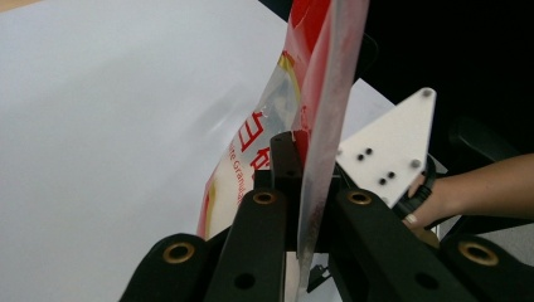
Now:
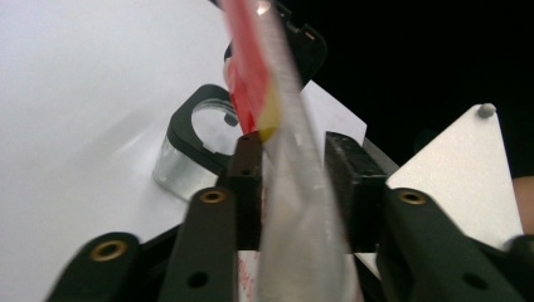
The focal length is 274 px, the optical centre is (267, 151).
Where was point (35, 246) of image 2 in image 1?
[170, 194]
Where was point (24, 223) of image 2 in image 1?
[161, 178]
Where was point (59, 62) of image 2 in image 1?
[163, 63]
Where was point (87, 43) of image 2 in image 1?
[179, 47]
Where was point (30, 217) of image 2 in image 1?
[163, 175]
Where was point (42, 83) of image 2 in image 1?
[155, 80]
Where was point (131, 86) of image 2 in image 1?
[213, 80]
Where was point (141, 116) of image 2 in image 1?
[223, 104]
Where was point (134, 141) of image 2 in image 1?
[220, 123]
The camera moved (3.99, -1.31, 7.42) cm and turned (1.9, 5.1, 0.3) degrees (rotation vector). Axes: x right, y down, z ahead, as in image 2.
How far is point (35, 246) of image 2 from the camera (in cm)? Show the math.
In image 1: (170, 194)
Lens distortion: small
Corrected for the turn = (170, 194) rotated by (-1.9, -5.1, -0.3) degrees = (141, 206)
Disparity in x = 141 - 35 = 106 px
Pixels from centre = 141 - 267 = -126 px
Depth = (focal length * move right - pixels from centre * move ahead) / disparity = (274 * 3.99 - (-126) * 7.42) / 106 = (1093.26 - (-934.92)) / 106 = 2028.18 / 106 = 19.1 cm
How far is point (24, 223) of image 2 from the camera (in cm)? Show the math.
In image 1: (161, 178)
Lens distortion: small
Corrected for the turn = (161, 178) rotated by (-1.9, -5.1, -0.3) degrees = (132, 189)
Disparity in x = 132 - 24 = 108 px
Pixels from centre = 132 - 267 = -135 px
Depth = (focal length * move right - pixels from centre * move ahead) / disparity = (274 * 3.99 - (-135) * 7.42) / 108 = (1093.26 - (-1001.7)) / 108 = 2094.96 / 108 = 19.4 cm
